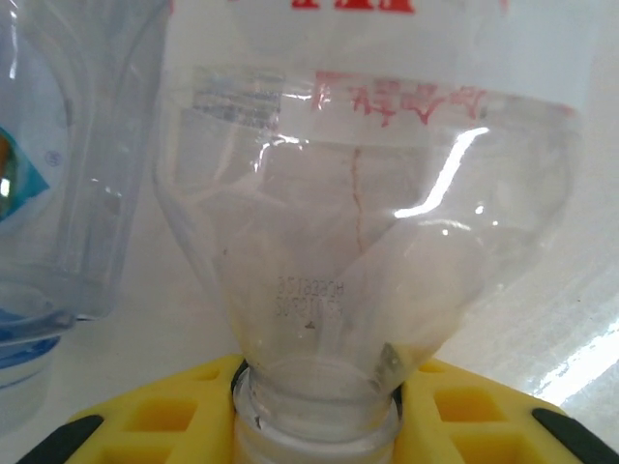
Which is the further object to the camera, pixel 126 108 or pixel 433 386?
pixel 126 108

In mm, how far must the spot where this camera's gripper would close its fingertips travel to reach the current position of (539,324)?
59

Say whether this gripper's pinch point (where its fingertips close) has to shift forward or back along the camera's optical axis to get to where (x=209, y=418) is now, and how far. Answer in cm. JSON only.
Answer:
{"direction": "back", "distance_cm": 3.2}

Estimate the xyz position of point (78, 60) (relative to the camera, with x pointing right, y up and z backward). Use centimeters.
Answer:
(-6.5, 4.8, -10.6)

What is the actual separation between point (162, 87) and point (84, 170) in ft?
0.108

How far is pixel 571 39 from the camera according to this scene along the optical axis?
92 millimetres

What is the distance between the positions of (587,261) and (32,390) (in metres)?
0.161

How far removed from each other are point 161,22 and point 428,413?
0.371ft

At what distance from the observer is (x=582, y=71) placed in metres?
0.092

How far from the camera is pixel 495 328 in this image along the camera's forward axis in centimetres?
9.8

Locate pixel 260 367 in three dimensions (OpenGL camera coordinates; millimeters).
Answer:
(-9, -24, -67)

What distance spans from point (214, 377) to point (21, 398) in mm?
81

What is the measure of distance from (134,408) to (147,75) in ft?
0.276

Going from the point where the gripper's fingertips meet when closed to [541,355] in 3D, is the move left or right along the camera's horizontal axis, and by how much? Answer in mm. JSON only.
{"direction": "right", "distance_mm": 58}

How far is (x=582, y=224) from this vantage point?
0.094 meters

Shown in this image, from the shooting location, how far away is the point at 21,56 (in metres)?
0.108

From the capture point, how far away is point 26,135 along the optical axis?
10.9 cm

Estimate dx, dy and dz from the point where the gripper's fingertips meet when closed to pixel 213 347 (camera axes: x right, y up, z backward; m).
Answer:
(-0.029, 0.002, -0.014)

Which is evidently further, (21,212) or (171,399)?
(21,212)

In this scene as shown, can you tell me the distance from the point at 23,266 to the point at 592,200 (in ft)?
0.518

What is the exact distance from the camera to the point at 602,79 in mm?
92

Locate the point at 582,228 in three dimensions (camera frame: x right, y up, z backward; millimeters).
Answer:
(68, 1, -94)

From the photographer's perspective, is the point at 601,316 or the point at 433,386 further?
the point at 601,316

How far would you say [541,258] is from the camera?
0.096 meters

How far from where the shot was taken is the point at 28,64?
10.7cm
